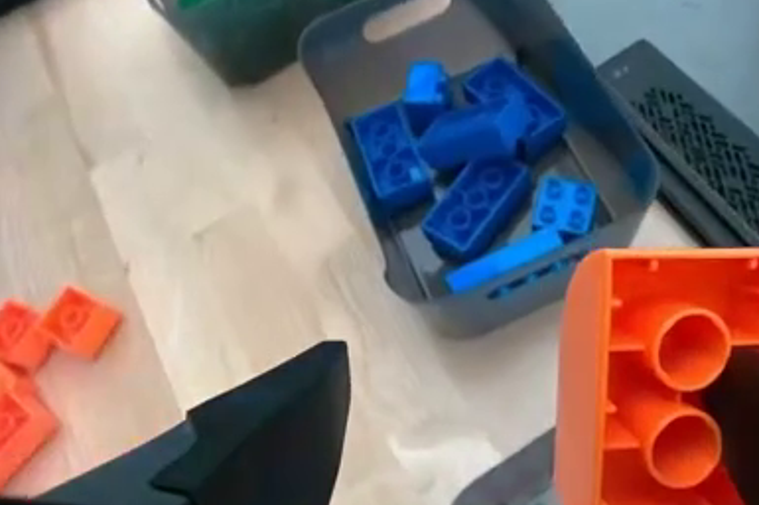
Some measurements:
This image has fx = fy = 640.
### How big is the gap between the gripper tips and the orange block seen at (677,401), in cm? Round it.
It's 2 cm.

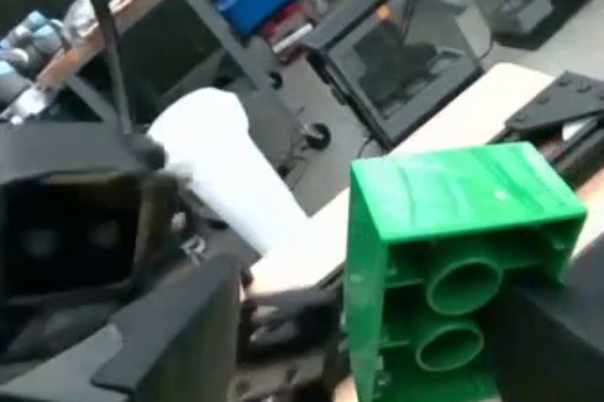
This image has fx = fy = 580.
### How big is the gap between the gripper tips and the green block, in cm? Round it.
It's 2 cm.

